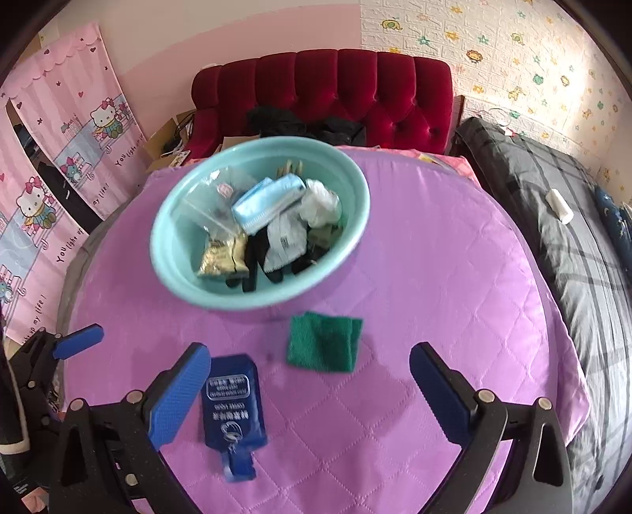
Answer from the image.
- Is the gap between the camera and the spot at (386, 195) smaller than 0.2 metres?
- No
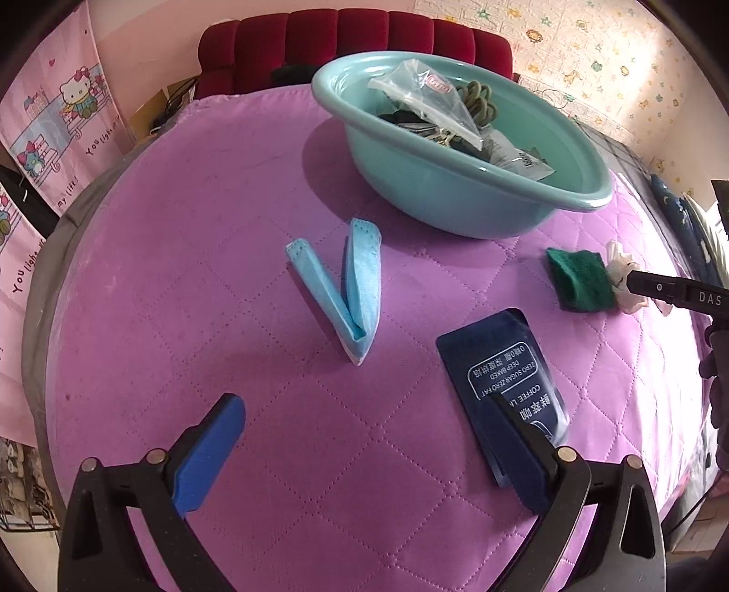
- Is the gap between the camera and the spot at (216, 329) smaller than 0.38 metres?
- Yes
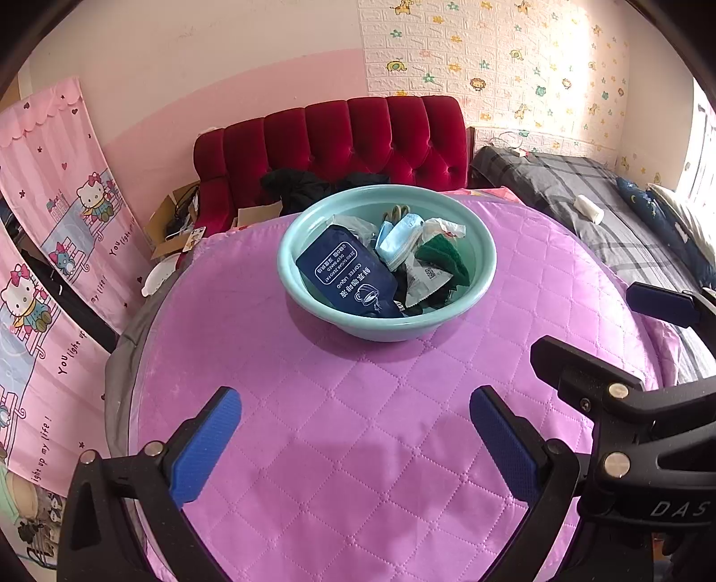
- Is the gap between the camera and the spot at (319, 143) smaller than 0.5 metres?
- No
